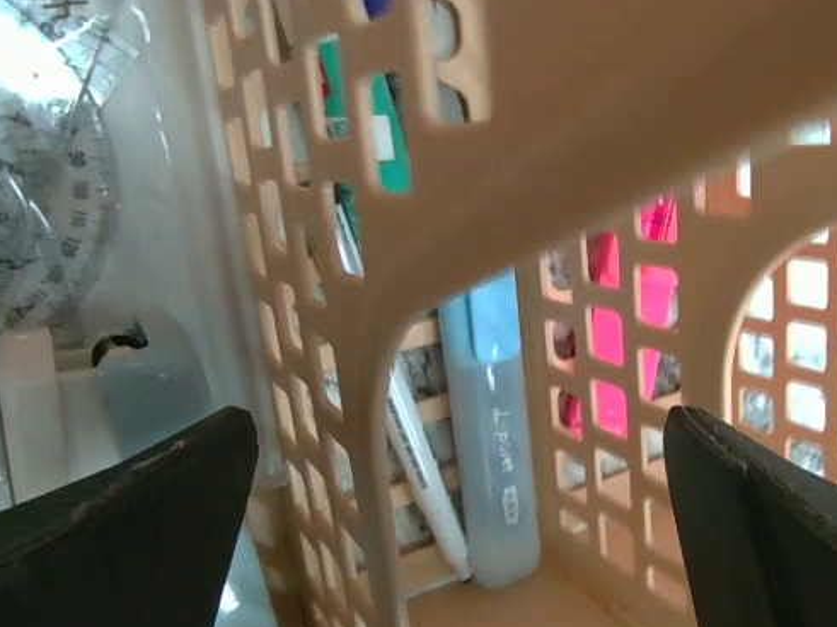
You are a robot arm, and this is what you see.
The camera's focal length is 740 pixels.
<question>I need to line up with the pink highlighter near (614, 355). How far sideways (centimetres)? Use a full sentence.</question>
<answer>The lateral offset of the pink highlighter near (614, 355) from the gripper fingertips is 4.2 centimetres to the right.</answer>
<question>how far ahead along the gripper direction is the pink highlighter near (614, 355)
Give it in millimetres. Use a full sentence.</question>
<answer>Measured along the approach axis, the fingertips are short of the pink highlighter near (614, 355) by 52 millimetres.</answer>
